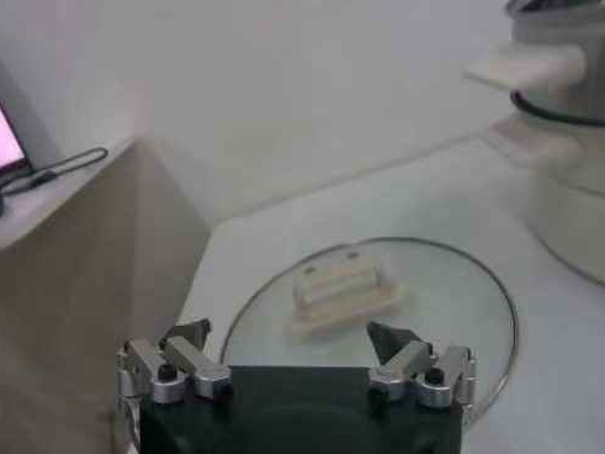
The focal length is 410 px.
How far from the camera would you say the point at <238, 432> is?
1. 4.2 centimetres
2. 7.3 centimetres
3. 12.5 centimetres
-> 3
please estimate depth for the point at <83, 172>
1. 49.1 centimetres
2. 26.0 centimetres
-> 1
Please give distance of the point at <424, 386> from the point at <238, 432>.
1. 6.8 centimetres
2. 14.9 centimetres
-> 1
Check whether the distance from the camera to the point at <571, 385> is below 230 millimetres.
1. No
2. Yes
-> 1
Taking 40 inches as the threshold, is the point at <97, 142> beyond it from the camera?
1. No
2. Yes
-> 1
